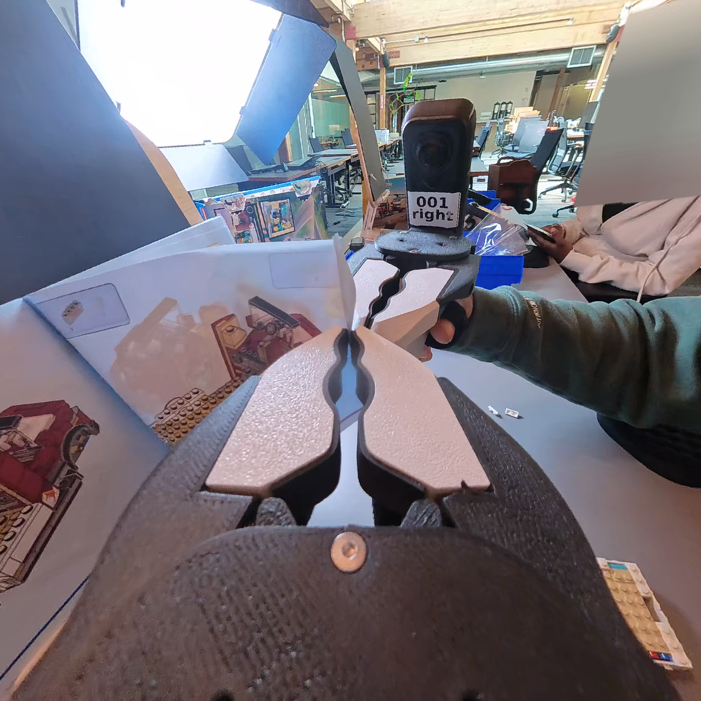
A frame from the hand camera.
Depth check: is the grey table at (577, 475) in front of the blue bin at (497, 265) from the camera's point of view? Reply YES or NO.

YES

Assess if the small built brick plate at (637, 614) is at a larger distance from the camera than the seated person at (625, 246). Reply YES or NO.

NO

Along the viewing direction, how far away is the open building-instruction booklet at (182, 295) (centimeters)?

13.1 cm

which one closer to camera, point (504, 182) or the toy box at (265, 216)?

The toy box at (265, 216)

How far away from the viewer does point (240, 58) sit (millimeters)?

414 mm

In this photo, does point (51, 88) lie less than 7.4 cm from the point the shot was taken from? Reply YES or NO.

NO

